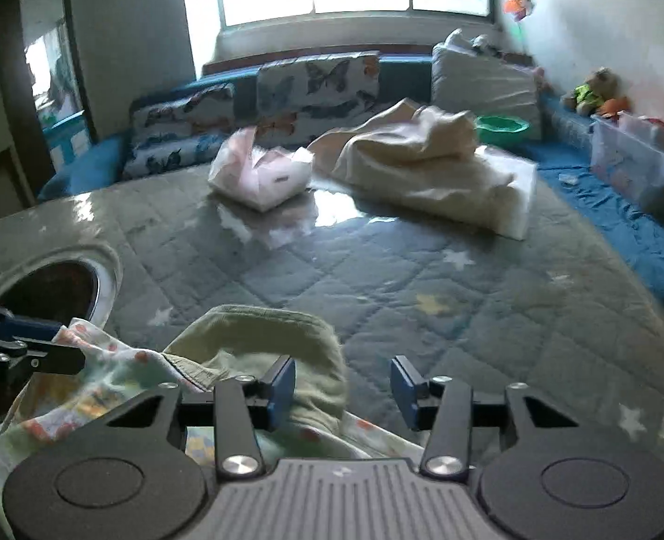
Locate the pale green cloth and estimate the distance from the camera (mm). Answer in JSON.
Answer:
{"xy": [267, 335], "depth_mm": 193}

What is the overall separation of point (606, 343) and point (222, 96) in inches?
71.15

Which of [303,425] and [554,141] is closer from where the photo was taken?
[303,425]

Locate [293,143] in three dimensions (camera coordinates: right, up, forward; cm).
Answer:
(-18.3, 59.0, 154.7)

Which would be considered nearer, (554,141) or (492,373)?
(492,373)

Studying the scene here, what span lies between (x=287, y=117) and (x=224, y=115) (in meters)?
0.332

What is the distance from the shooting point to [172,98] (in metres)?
1.595

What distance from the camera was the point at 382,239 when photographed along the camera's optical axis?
0.959 feet

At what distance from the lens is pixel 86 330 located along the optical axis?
19.8 cm

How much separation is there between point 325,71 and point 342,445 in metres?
1.704

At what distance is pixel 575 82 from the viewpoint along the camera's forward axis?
132.5 cm

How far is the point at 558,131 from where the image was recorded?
1.352 m

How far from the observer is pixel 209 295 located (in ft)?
0.836

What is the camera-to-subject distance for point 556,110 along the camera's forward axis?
4.381 ft

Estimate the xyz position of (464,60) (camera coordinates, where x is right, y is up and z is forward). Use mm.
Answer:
(655, 1056, 1426)

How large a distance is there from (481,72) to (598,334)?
172.1 cm

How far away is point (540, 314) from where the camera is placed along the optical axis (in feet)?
0.682

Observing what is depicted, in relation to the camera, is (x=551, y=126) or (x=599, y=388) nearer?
(x=599, y=388)
